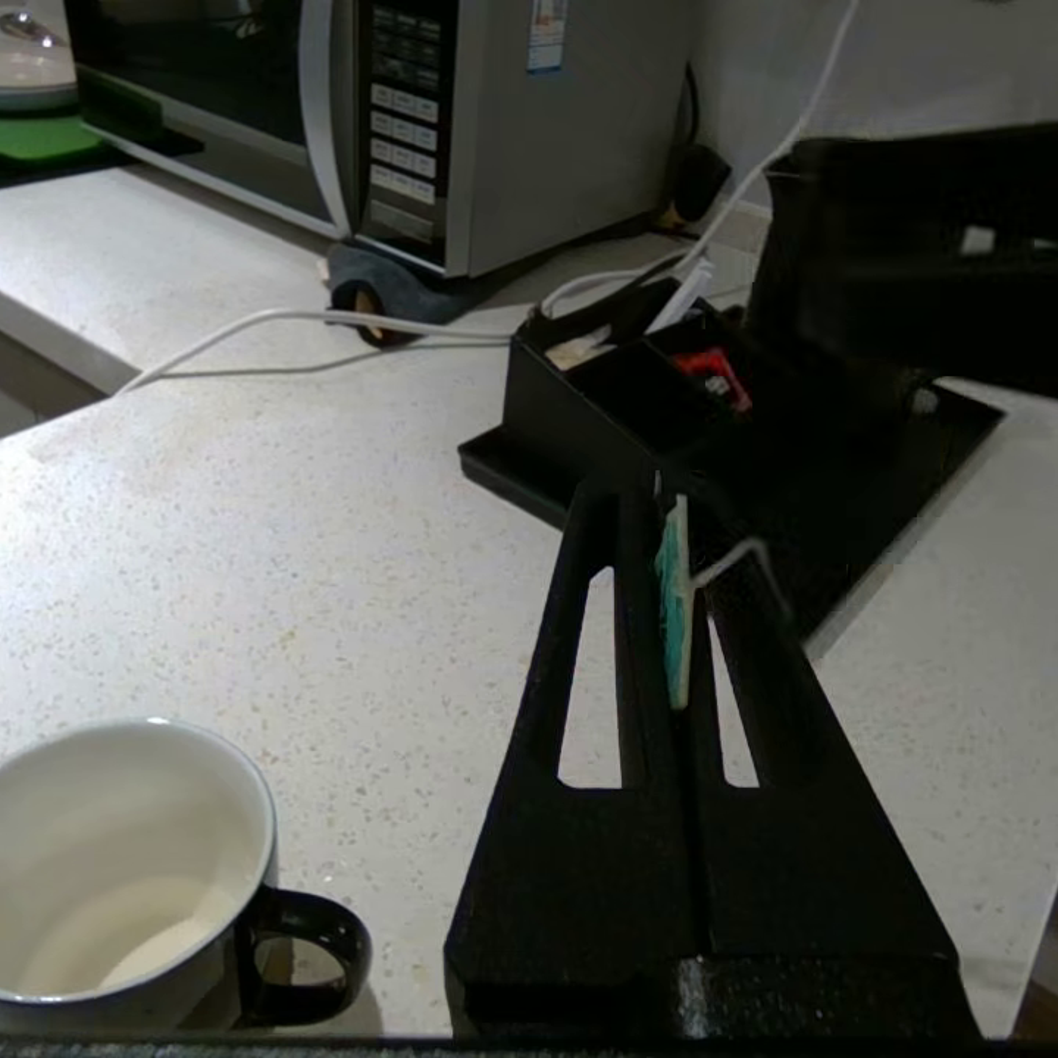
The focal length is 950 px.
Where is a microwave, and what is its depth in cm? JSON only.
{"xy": [443, 130], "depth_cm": 67.6}
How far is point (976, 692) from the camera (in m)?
0.484
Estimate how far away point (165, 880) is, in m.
0.279
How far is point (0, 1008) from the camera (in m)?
0.233
